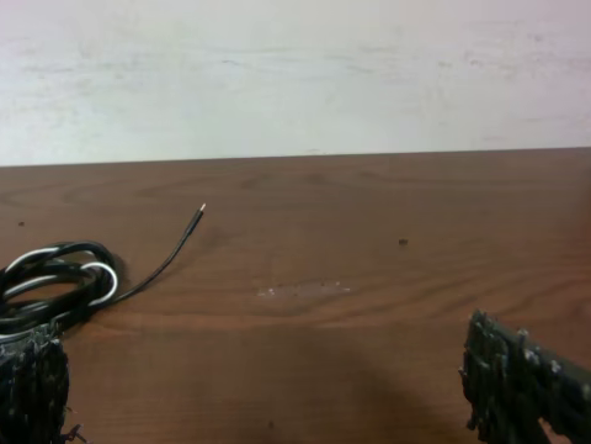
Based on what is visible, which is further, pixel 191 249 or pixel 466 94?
pixel 466 94

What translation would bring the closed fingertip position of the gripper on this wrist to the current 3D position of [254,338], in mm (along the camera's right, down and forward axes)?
(-23, 55, 210)

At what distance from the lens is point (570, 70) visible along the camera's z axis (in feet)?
1.879

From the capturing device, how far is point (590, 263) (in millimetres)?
388

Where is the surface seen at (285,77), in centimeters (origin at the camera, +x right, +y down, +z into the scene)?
(-1.5, -19.5, 53.7)

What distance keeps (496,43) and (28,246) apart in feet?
2.039

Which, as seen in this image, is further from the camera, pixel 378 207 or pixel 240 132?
pixel 240 132

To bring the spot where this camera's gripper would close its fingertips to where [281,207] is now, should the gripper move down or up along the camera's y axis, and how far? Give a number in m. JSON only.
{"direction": "up", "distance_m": 0.051}

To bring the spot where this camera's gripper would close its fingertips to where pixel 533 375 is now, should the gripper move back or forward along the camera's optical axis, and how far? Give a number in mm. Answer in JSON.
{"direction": "back", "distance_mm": 19}

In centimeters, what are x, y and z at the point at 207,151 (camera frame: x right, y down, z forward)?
(-13.1, -10.5, 58.0)

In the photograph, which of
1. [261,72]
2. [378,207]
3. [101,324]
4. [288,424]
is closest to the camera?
[288,424]

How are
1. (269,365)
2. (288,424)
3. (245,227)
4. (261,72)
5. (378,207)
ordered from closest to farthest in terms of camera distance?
(288,424) → (269,365) → (245,227) → (378,207) → (261,72)

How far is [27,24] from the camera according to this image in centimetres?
46.9

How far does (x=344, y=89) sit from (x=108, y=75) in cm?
31.9

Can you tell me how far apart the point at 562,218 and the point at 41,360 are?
0.503 m

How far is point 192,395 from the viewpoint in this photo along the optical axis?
26.2 centimetres

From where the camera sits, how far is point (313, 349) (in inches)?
11.70

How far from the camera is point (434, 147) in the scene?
61.2cm

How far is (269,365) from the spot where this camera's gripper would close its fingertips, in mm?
202

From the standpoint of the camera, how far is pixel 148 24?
48.6 centimetres

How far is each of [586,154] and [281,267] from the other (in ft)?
1.641

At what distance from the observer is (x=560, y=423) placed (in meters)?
0.067

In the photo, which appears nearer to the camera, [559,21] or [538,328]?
[538,328]

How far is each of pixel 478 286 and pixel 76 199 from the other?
464 millimetres

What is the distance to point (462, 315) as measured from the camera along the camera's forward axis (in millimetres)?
330

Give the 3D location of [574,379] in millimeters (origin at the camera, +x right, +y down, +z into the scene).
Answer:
(45, 25, 69)

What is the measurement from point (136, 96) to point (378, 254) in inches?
15.19
